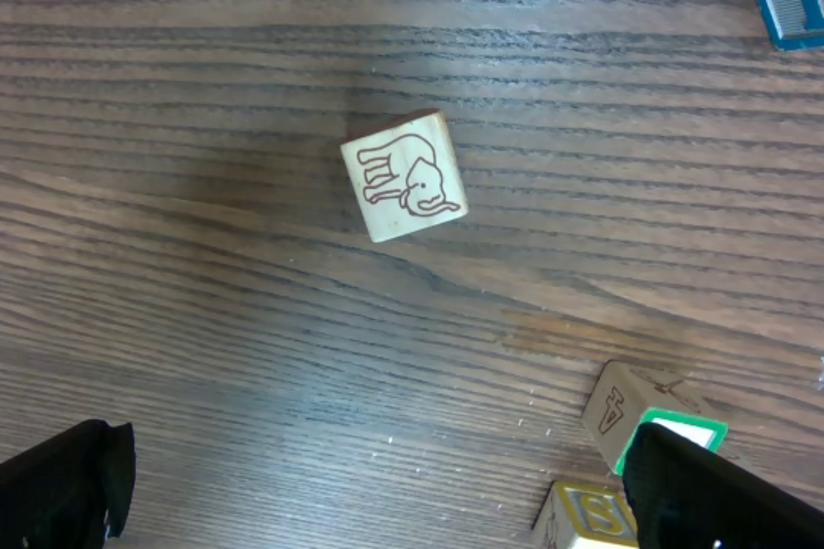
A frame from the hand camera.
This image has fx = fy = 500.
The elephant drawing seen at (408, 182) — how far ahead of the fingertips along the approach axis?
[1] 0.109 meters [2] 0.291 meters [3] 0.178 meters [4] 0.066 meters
4

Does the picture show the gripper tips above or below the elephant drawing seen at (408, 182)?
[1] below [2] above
1

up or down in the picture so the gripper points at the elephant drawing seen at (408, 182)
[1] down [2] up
2

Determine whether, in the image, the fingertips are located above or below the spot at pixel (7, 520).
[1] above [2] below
1

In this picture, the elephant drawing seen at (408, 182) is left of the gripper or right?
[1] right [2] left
1

